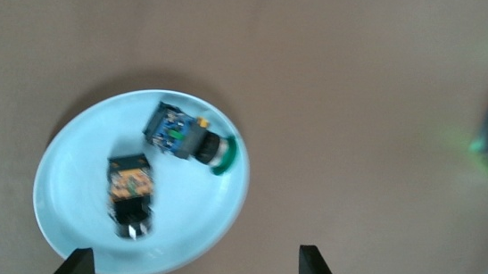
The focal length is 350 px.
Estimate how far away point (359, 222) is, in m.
0.456
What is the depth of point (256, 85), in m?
0.328
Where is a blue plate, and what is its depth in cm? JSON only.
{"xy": [196, 203], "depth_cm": 34.9}
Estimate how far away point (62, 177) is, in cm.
28.8
